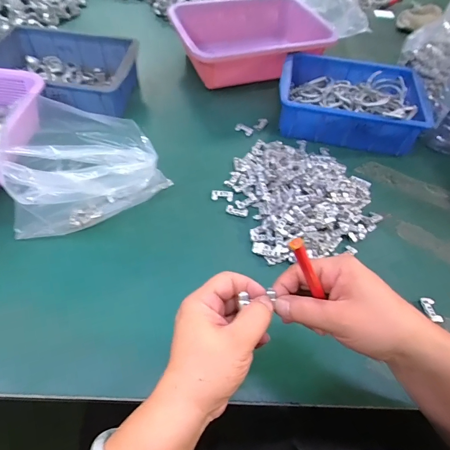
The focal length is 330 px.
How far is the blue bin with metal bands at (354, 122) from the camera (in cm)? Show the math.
Edges: (279, 93), (434, 117)
True span ≈ 27.6 cm
Span in pixels = sqrt((434 - 279)^2 + (117 - 93)^2) = 157 px
Distance = focal length * true span / span in pixels = 330 * 27.6 / 157 = 58.0 cm
